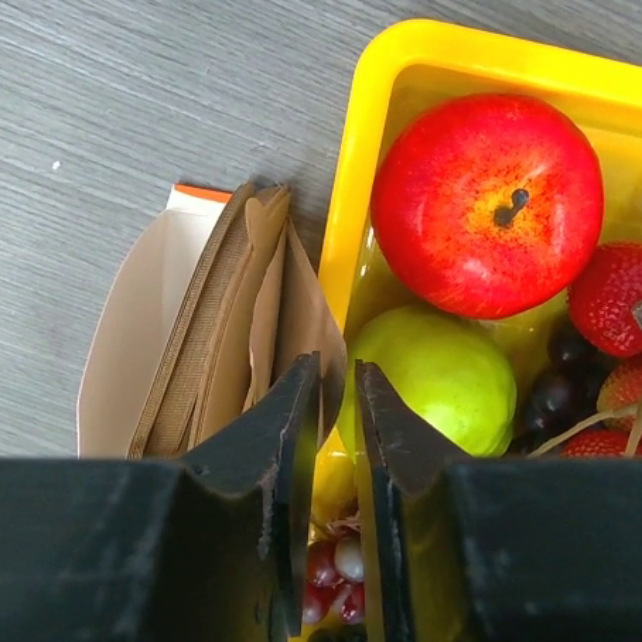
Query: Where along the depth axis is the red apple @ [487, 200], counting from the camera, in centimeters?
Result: About 16.9cm from the camera.
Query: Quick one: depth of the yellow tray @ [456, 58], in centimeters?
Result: The camera is 16.1cm from the yellow tray @ [456, 58].
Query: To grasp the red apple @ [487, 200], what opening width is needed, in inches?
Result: About 2.8in across.
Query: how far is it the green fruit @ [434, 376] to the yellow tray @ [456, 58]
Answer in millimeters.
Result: I get 102mm.
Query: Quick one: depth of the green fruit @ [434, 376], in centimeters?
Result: About 19.3cm.
